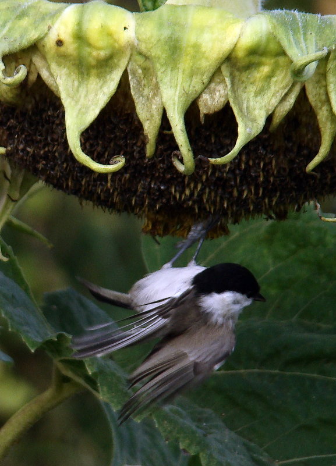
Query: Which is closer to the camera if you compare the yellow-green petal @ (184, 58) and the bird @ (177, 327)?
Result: The yellow-green petal
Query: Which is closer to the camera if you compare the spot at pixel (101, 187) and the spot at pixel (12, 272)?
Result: The spot at pixel (101, 187)
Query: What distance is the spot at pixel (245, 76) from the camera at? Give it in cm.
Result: 43.1cm
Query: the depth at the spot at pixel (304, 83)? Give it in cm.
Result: 43.5cm
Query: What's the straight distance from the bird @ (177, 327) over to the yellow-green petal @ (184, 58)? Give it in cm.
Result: 15.6cm
